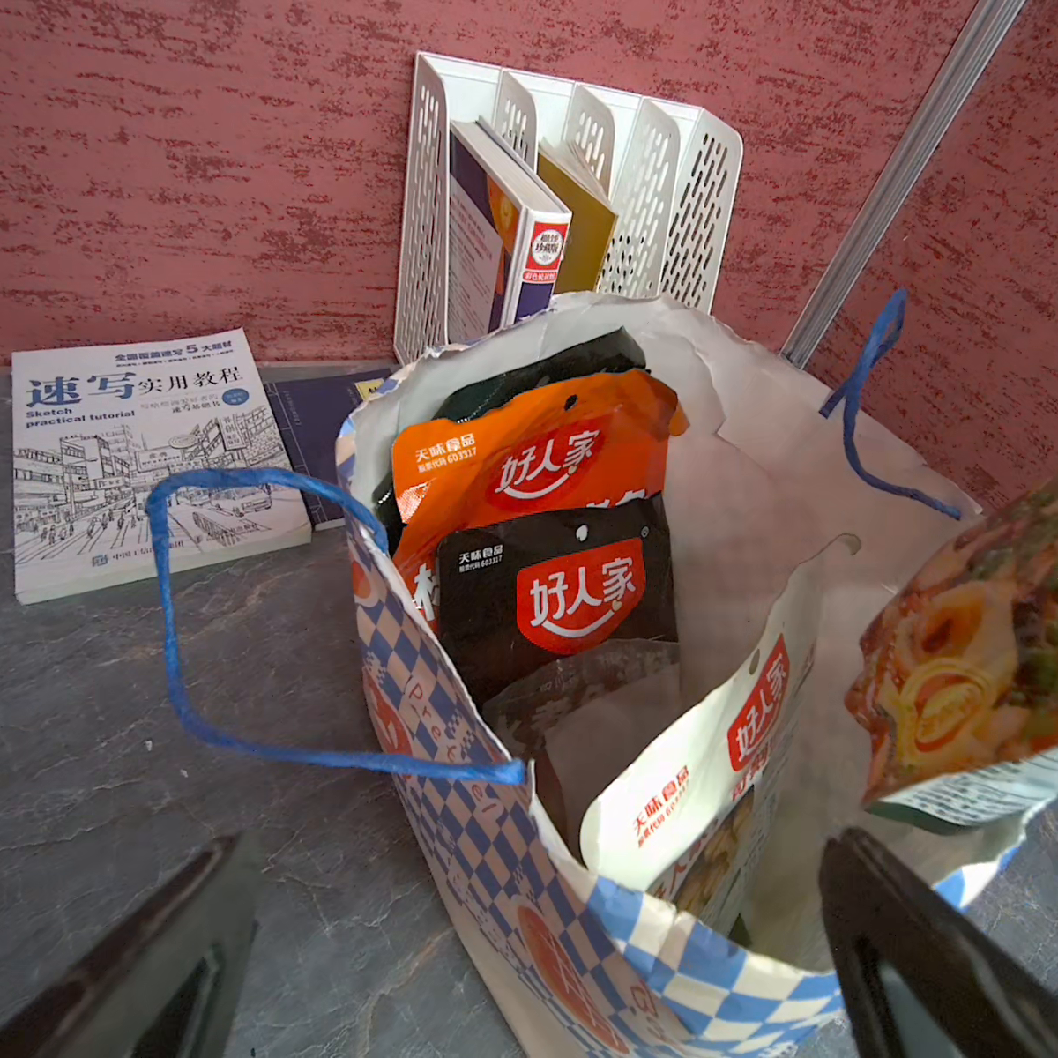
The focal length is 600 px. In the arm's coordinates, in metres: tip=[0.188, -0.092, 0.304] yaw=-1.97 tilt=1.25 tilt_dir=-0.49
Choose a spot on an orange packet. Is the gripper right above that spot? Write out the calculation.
Orange packet: pixel (573, 446)
Going straight down, the gripper lands at: (396, 1056)
Gap right in the image ≈ 0.041 m
Gap up in the image ≈ 0.214 m
Image right, in the arm's axes = (cos(yaw), sin(yaw)) = (cos(-1.97), sin(-1.97)) = (-0.389, -0.921)
Image up, in the arm's axes = (-sin(yaw), cos(yaw)) = (0.921, -0.389)
Move = gap right × image right + gap up × image up = 0.041 × (-0.389, -0.921) + 0.214 × (0.921, -0.389) = (0.181, -0.121) m
Goal = tip + move = (0.188, -0.092) + (0.181, -0.121) = (0.369, -0.213) m
Length of the move = √(0.181² + (-0.121)²) = 0.218 m
Lined up (within 0.02 m)? 0.218 ≥ 0.02, so no
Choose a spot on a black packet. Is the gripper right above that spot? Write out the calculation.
Black packet: pixel (608, 354)
Going straight down, the gripper lands at: (396, 1056)
Gap right in the image ≈ 0.052 m
Gap up in the image ≈ 0.250 m
Image right, in the arm's axes = (cos(yaw), sin(yaw)) = (cos(-1.97), sin(-1.97)) = (-0.389, -0.921)
Image up, in the arm's axes = (-sin(yaw), cos(yaw)) = (0.921, -0.389)
Move = gap right × image right + gap up × image up = 0.052 × (-0.389, -0.921) + 0.250 × (0.921, -0.389) = (0.210, -0.145) m
Goal = tip + move = (0.188, -0.092) + (0.210, -0.145) = (0.398, -0.237) m
Length of the move = √(0.210² + (-0.145)²) = 0.255 m
Lined up (within 0.02 m)? 0.255 ≥ 0.02, so no
